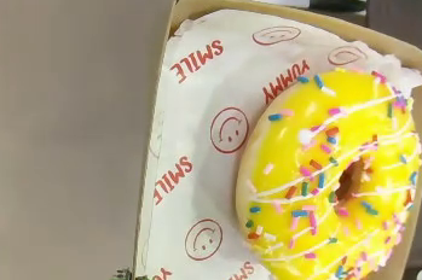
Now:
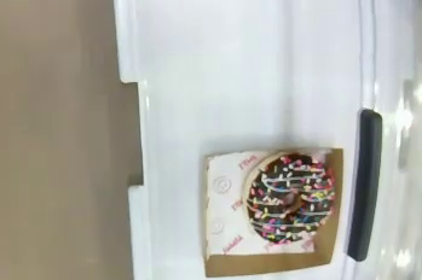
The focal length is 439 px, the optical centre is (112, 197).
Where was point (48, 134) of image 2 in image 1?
[121, 227]
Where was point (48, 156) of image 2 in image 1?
[120, 243]
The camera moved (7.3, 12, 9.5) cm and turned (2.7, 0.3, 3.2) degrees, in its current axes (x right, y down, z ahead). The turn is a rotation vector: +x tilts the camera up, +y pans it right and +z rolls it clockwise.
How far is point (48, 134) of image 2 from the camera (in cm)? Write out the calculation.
Match in image 1: (121, 227)
Lens distortion: small
With the camera's turn undone = (121, 227) rotated by (-2.7, -0.3, -3.2) degrees = (121, 247)
Parallax in y = 247 - 134 = 113 px
Pixels from centre = 247 - 197 = 50 px
Depth = (focal length · move down - pixels from centre · move ahead) / parallax = (439 · 12 - 50 · 9.5) / 113 = (5268 - 475) / 113 = 4793 / 113 = 42.4 cm
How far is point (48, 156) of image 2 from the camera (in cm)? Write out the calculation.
Match in image 1: (120, 243)
Lens distortion: small
With the camera's turn undone = (120, 243) rotated by (-2.7, -0.3, -3.2) degrees = (121, 264)
Parallax in y = 264 - 156 = 108 px
Pixels from centre = 264 - 197 = 67 px
Depth = (focal length · move down - pixels from centre · move ahead) / parallax = (439 · 12 - 67 · 9.5) / 108 = (5268 - 636.5) / 108 = 4631.5 / 108 = 42.9 cm
